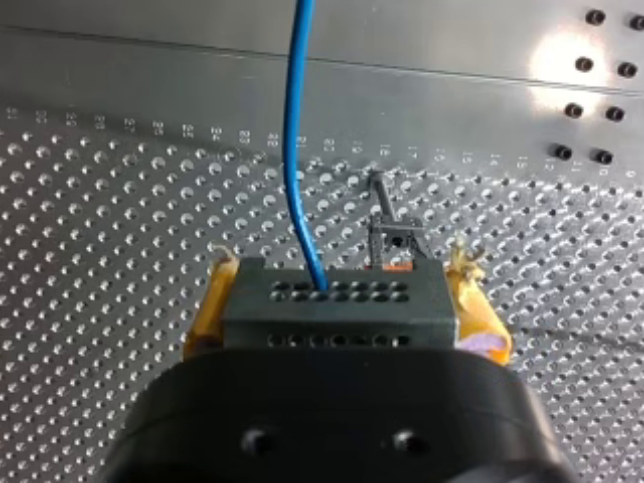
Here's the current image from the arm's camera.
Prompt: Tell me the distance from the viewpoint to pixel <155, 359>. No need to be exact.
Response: 49 cm

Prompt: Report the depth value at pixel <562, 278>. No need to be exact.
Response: 47 cm

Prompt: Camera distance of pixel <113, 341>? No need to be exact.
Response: 49 cm

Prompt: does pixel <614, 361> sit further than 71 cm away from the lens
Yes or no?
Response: no

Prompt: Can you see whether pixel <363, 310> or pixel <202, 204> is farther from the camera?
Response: pixel <202, 204>

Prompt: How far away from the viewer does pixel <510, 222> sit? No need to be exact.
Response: 45 cm

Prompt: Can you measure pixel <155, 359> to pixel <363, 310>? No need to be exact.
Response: 42 cm

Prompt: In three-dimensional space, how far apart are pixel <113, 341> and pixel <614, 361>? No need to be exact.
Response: 41 cm

